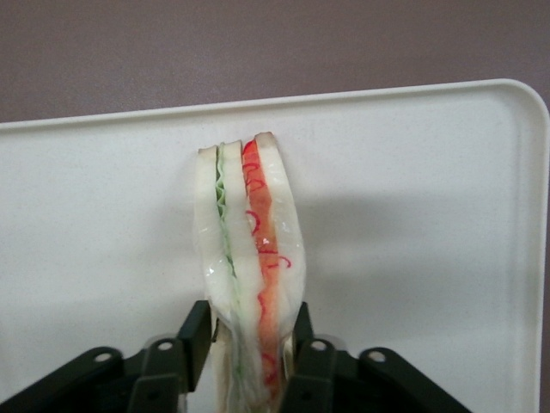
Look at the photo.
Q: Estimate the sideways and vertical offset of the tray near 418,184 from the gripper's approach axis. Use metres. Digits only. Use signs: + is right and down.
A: 0.104, -0.060
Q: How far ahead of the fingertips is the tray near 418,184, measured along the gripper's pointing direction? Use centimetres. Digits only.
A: 6.1
